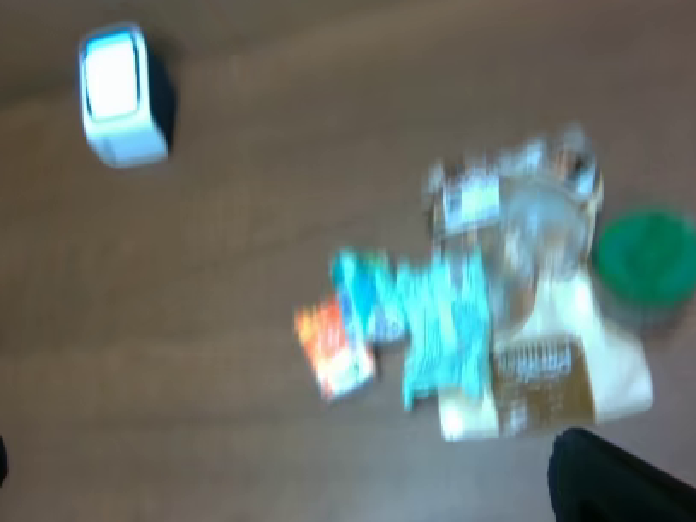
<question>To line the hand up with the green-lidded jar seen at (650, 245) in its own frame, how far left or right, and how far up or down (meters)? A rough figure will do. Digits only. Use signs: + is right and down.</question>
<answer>(+0.24, +0.08)</answer>
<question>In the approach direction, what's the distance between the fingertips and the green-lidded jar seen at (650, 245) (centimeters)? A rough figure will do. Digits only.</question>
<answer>27</answer>
